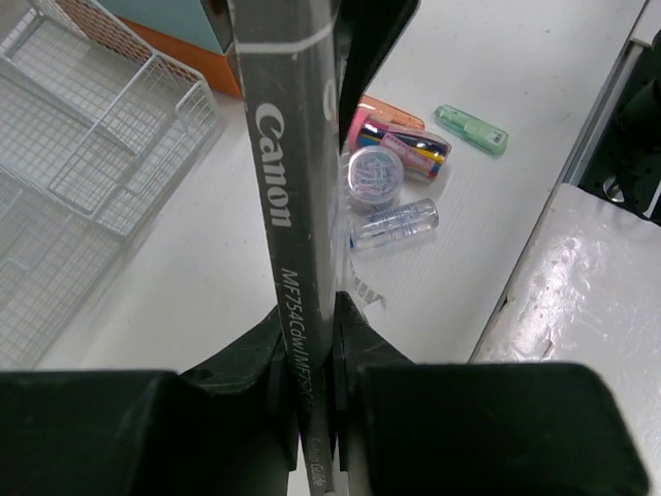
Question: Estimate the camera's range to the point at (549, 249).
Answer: 16.5 in.

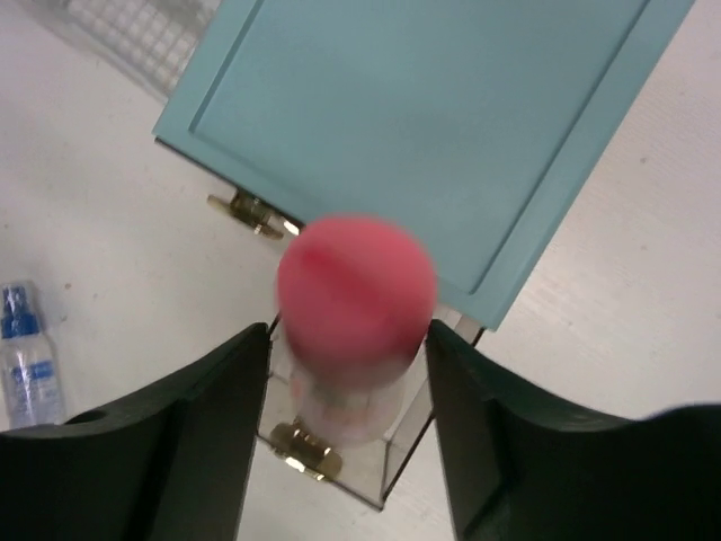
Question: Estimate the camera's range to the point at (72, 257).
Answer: 13.7 in.

